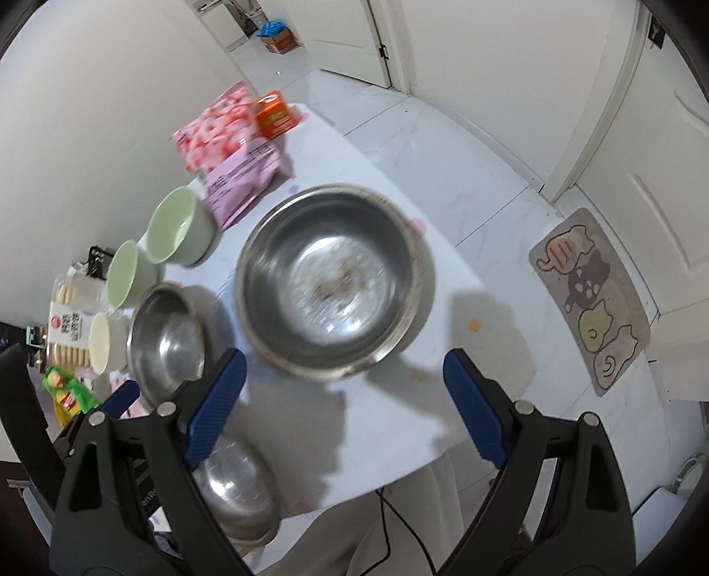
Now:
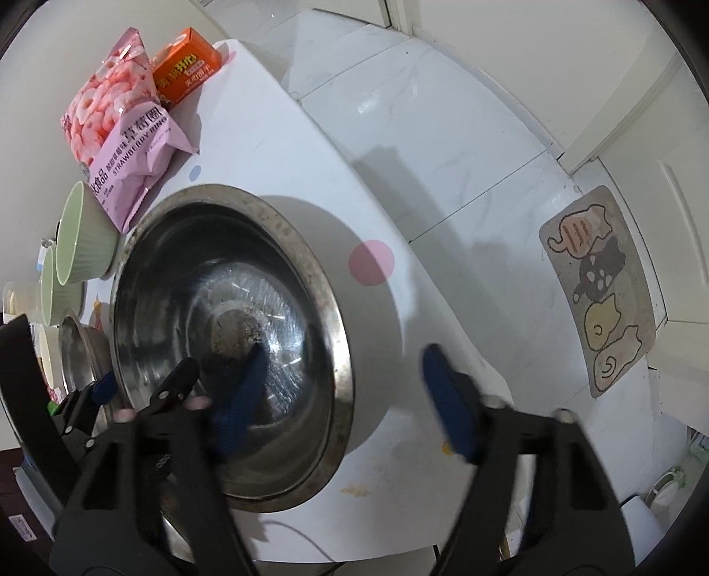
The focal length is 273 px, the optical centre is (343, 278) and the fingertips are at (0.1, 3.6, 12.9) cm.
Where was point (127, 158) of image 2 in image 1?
[248, 172]
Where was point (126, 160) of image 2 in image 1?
[247, 173]
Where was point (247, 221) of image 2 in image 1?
[363, 202]
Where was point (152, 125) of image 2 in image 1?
[266, 153]
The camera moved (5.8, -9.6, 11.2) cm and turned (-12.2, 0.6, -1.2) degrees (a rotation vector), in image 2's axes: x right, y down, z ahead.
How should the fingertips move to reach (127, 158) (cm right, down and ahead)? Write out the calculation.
Same point in image 1: (248, 172)
Lens distortion: too large to triangulate
Depth ≈ 15.0 cm
Right of the camera ≈ -17.1 cm
Down from the camera ≈ -9.5 cm
From the fingertips = (right, down, depth) − fingertips = (-17.1, -9.5, 15.0) − (0.1, 3.6, 12.9) = (-17.2, -13.1, 2.1) cm
Between the fingers? no
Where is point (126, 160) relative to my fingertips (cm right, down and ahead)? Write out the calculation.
Same point in image 1: (247, 173)
Lens distortion: too large to triangulate
Depth ≈ 15.1 cm
Right of the camera ≈ -17.2 cm
Down from the camera ≈ -9.4 cm
From the fingertips = (right, down, depth) − fingertips = (-17.2, -9.4, 15.1) − (0.1, 3.6, 12.9) = (-17.3, -13.0, 2.2) cm
Between the fingers? no
